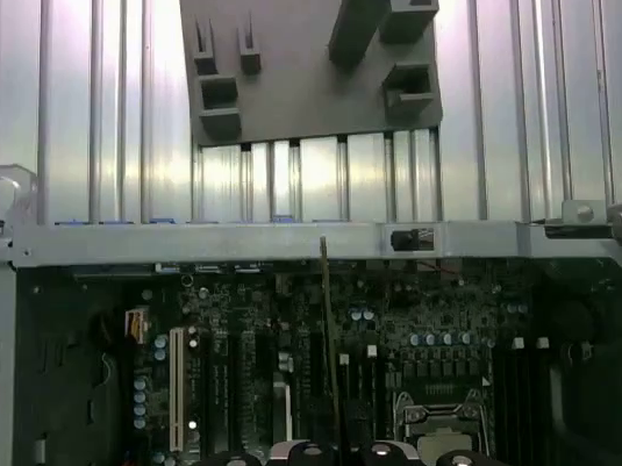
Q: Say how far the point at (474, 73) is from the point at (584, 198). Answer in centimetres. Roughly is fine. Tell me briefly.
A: The distance of the point at (474, 73) from the point at (584, 198) is about 14 centimetres.
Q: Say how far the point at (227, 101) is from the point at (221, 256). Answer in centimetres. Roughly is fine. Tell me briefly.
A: The distance of the point at (227, 101) from the point at (221, 256) is about 20 centimetres.
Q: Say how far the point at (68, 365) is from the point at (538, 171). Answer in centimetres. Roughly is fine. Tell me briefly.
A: The distance of the point at (68, 365) from the point at (538, 171) is about 38 centimetres.
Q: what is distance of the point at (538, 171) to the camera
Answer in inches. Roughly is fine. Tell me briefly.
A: The z-distance from the camera to the point at (538, 171) is 16 inches.
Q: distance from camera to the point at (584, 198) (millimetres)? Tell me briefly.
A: From the lens, the point at (584, 198) is about 398 millimetres away.
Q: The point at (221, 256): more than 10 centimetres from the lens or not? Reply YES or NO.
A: YES.
